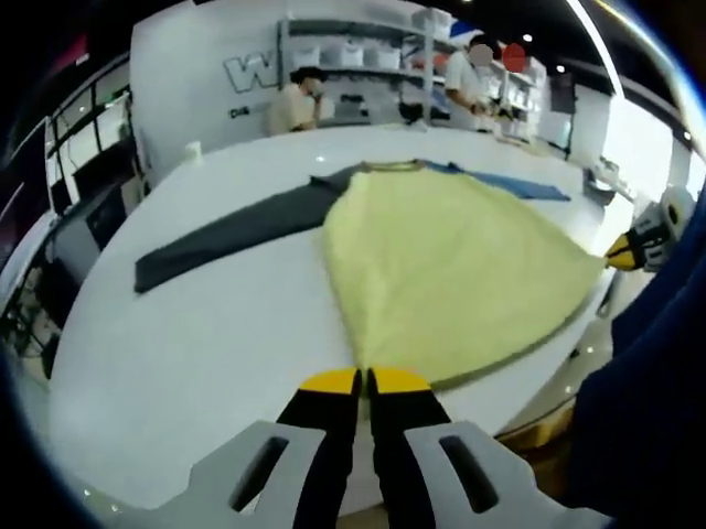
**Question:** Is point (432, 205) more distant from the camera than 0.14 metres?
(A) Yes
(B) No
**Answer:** A

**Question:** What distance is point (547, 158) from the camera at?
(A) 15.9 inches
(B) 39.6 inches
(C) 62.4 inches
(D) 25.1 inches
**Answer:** B

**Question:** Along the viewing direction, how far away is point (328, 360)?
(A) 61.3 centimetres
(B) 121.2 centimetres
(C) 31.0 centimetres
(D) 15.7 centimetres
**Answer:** D

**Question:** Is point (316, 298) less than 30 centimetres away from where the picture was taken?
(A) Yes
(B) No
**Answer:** A

